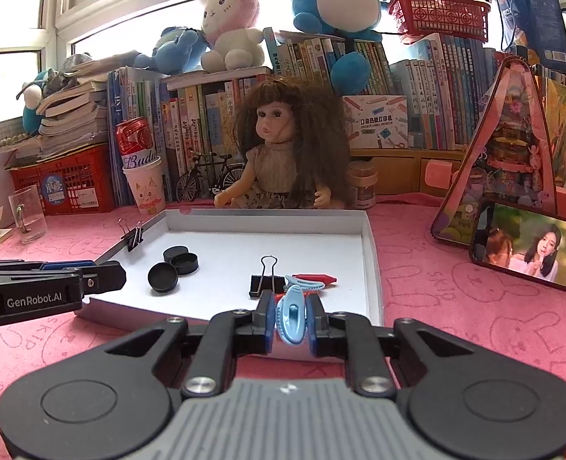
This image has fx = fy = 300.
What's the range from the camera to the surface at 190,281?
Approximately 31.9 centimeters
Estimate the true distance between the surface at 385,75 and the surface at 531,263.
Approximately 42.5 centimeters
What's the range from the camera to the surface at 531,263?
Approximately 25.6 centimeters
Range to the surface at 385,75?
Approximately 50.1 centimeters
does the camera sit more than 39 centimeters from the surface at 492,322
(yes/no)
No
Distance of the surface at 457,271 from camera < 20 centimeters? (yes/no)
No
